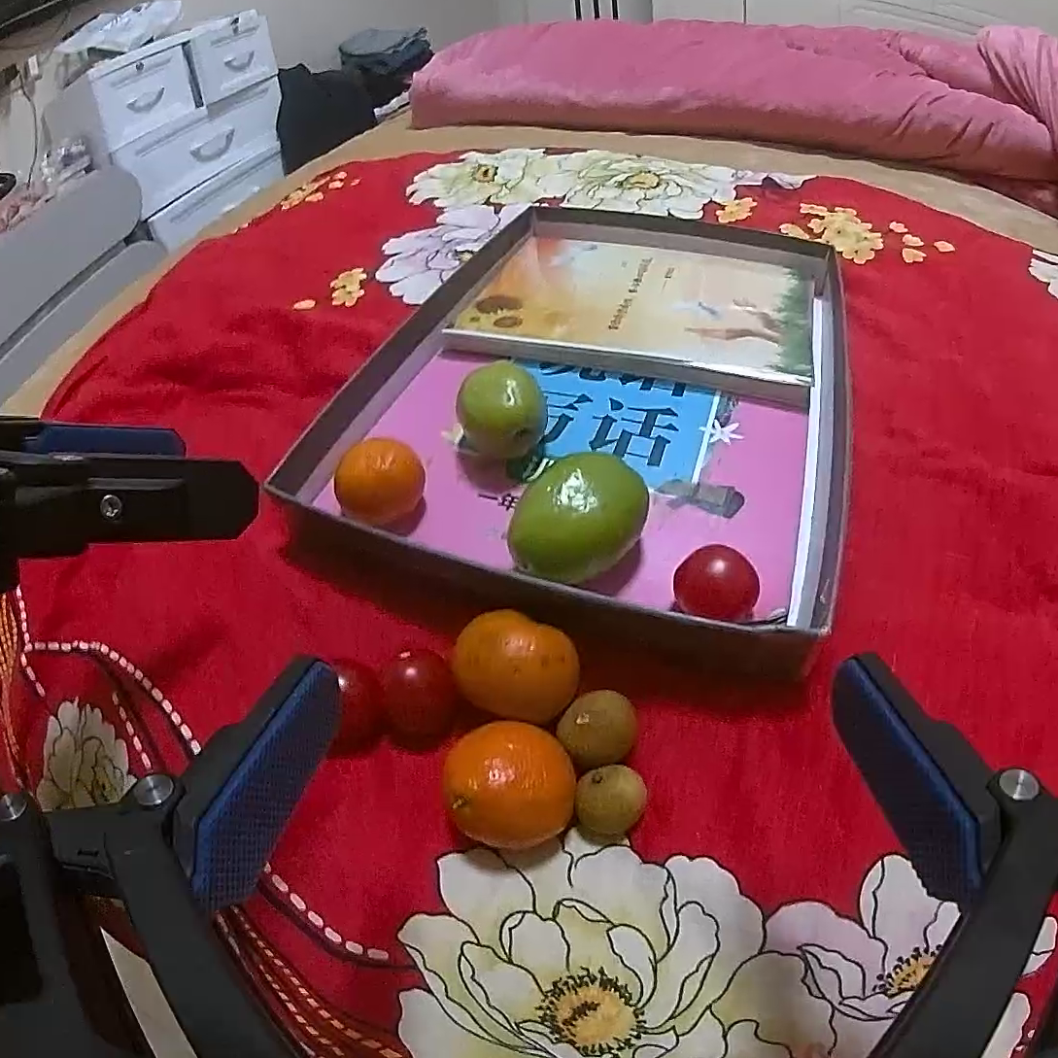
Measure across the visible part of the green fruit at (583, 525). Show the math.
Real size ≈ 4.1 cm
Edge pixels: (537, 479), (618, 560)
Size in the image = √((618 - 537)² + (560 - 479)²) = 115 px
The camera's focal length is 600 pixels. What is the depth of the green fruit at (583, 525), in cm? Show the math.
Distance from the camera = focal length · real size / size in the image = 600 · 4.1 / 115 = 21.4 cm
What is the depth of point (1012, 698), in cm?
17.2
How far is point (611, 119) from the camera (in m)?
0.665
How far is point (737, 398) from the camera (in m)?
0.295
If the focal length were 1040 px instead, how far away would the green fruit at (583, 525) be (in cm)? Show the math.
Distance from the camera = focal length · real size / size in the image = 1040 · 4.1 / 115 = 37.1 cm
